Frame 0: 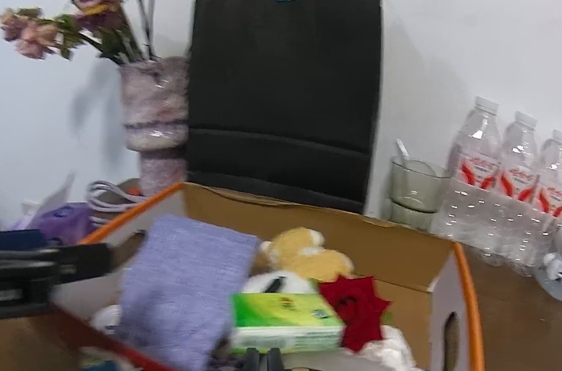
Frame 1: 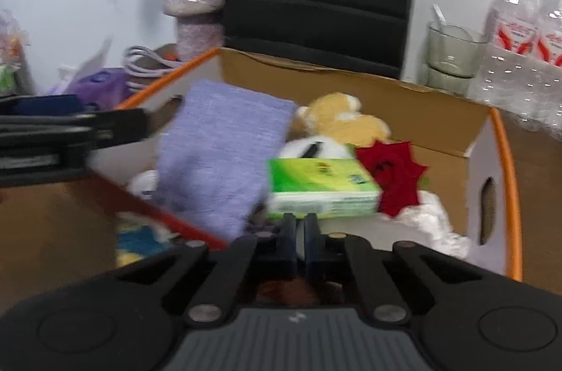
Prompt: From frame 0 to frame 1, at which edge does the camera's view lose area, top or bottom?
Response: Top

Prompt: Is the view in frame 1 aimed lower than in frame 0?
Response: Yes

